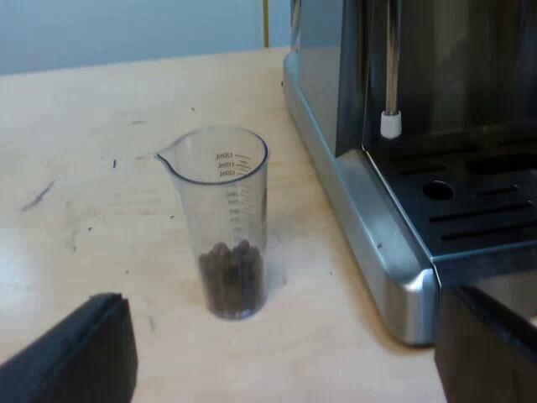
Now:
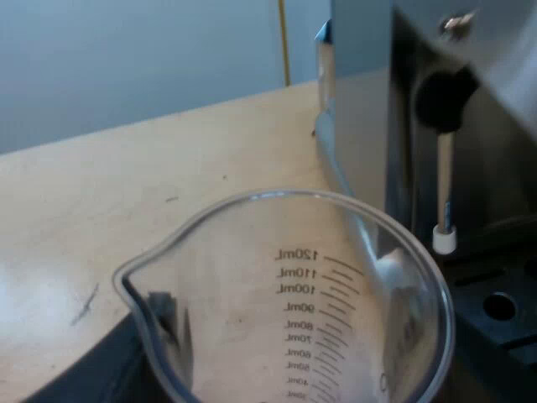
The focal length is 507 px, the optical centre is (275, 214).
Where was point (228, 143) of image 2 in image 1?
[201, 85]
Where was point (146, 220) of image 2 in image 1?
[110, 136]
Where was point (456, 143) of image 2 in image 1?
[408, 23]
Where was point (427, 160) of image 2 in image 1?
[381, 36]
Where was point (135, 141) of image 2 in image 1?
[110, 77]
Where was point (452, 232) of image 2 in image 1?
[398, 115]
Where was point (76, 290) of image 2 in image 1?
[31, 184]
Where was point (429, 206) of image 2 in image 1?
[380, 93]
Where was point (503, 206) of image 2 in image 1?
[449, 112]
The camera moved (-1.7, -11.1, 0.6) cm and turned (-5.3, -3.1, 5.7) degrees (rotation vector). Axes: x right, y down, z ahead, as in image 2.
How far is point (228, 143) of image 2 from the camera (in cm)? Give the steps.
Same point in image 1: (201, 85)
Lens distortion: small
Corrected for the turn = (201, 85) rotated by (5.3, 3.1, -5.7) degrees = (212, 42)
Shift in y = 42 − 143 = -101 px
Pixels from centre = 42 − 214 = -172 px
Depth = (focal length × move down − pixels from centre × move ahead) / shift = (507 × (-11.1) − (-172) × 0.6) / (-101) = (-5627.7 − (-103.2)) / (-101) = -5524.5 / (-101) = 54.7 cm
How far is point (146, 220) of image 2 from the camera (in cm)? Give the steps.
Same point in image 1: (110, 136)
Lens distortion: small
Corrected for the turn = (110, 136) rotated by (5.3, 3.1, -5.7) degrees = (128, 105)
Shift in y = 105 − 220 = -115 px
Pixels from centre = 105 − 214 = -109 px
Depth = (focal length × move down − pixels from centre × move ahead) / shift = (507 × (-11.1) − (-109) × 0.6) / (-115) = (-5627.7 − (-65.4)) / (-115) = -5562.3 / (-115) = 48.4 cm
